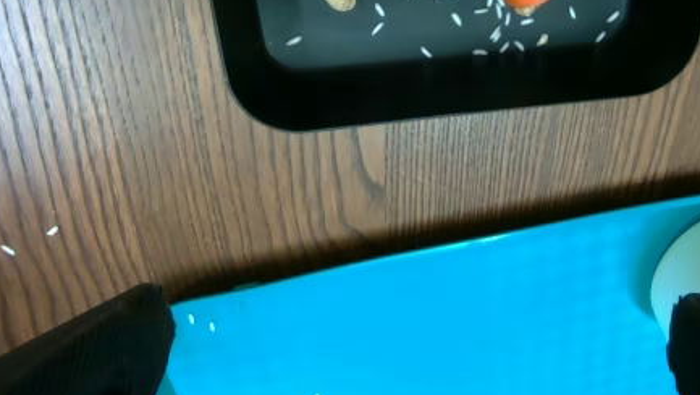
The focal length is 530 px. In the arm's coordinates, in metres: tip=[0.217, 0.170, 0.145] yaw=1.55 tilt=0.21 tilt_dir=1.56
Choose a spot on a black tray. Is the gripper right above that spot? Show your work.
Black tray: pixel (353, 78)
Spot straight below the gripper: (347, 55)
Offset right in the picture ~ 0.002 m
Offset up in the picture ~ -0.010 m
Picture right, in the arm's axes = (cos(yaw), sin(yaw)) = (cos(1.55), sin(1.55)) = (0.021, 1.000)
Picture up, in the arm's axes = (-sin(yaw), cos(yaw)) = (-1.000, 0.021)
Move = offset right * picture right + offset up * picture up = 0.002 * (0.021, 1.000) + (-0.010) * (-1.000, 0.021) = (0.010, 0.002) m
Goal = tip + move = (0.217, 0.170) + (0.010, 0.002) = (0.227, 0.172) m
Distance to move = sqrt(0.010**2 + 0.002**2) = 0.010 m
Lined up (within 0.02 m)? 0.010 < 0.02, so yes
